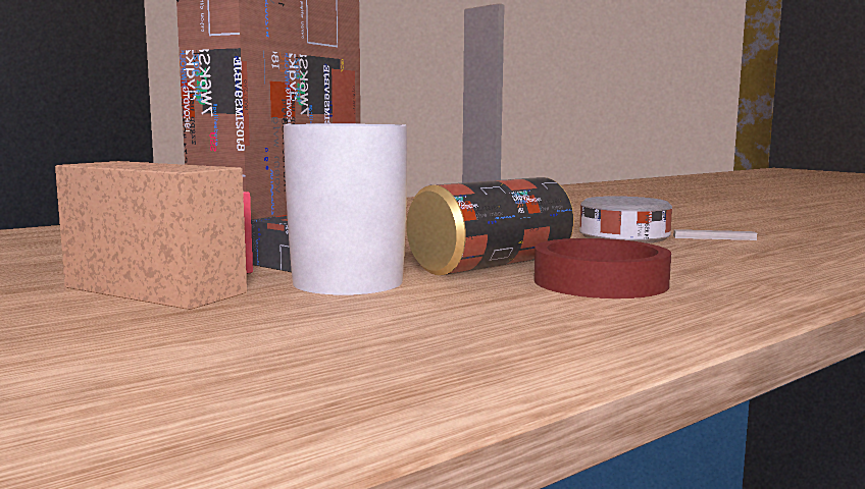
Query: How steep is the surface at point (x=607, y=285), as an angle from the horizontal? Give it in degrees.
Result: 90°
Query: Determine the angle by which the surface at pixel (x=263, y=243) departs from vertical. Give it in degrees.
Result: 0°
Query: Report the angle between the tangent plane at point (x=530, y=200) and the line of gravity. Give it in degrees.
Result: 37°
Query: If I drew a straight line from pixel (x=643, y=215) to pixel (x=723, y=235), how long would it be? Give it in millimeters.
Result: 93 mm
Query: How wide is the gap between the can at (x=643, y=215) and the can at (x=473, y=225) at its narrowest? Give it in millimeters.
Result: 94 mm
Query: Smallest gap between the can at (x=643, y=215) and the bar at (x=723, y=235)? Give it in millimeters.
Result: 5 mm
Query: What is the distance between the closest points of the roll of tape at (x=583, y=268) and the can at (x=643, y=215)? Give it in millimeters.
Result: 123 mm
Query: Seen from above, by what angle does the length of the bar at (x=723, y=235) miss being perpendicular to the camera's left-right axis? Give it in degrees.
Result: 82°
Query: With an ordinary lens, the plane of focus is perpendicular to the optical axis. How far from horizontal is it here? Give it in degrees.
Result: 80°
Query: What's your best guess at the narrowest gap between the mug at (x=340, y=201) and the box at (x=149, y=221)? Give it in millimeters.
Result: 30 mm
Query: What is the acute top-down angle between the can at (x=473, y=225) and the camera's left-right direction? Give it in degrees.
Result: 39°
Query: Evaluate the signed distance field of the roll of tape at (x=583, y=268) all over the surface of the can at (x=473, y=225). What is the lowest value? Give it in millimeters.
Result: 12 mm
